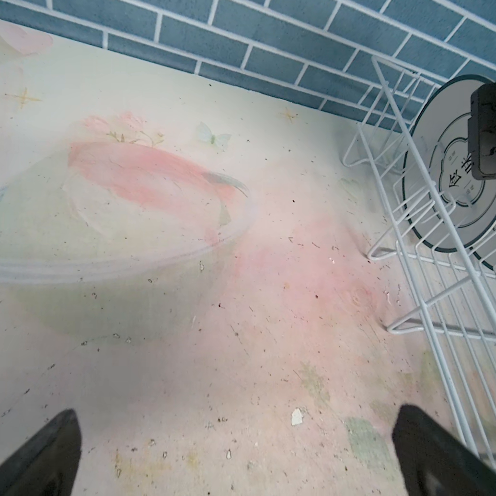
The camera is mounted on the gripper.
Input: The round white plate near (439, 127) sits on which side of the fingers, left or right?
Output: right
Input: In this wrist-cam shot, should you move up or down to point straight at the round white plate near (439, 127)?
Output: up
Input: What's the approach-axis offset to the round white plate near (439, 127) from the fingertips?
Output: 341 millimeters
